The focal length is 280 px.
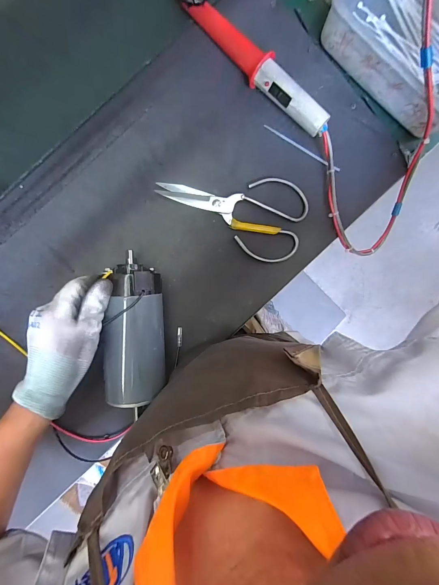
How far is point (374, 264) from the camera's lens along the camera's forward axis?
49.25 inches

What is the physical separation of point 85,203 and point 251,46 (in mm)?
293

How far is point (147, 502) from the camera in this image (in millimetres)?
200

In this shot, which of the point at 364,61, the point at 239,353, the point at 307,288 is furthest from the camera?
the point at 307,288

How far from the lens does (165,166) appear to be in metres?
0.390

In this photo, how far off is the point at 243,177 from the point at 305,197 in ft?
0.303

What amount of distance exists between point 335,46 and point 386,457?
0.475 m

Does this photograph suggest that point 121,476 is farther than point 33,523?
No

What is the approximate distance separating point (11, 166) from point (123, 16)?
0.797ft

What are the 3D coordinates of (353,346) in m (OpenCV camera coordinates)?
(0.117, 0.047, 0.249)

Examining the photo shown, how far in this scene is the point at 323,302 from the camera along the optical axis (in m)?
1.218

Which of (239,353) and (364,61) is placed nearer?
(239,353)

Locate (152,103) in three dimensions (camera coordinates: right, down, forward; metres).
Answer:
(-0.091, -0.257, 0.386)

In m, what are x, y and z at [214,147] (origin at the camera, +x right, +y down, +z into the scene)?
(-0.006, -0.200, 0.392)

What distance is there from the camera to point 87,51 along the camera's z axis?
368mm

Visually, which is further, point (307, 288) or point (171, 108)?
point (307, 288)

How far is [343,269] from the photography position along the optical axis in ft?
3.993

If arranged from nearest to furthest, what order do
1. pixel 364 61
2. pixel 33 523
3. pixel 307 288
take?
pixel 364 61
pixel 33 523
pixel 307 288

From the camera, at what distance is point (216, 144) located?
1.284ft

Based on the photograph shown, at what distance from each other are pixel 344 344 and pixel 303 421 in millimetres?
89

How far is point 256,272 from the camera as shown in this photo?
405mm

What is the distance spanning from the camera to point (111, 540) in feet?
0.646

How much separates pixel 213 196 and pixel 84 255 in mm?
195
